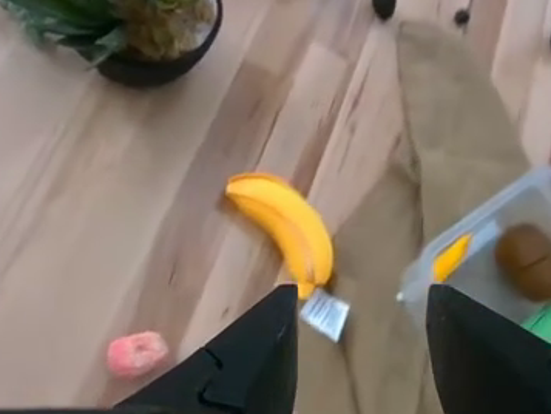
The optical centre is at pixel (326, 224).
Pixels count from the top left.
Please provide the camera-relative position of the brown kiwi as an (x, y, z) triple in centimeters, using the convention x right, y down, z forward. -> [16.3, 2.9, 39.8]
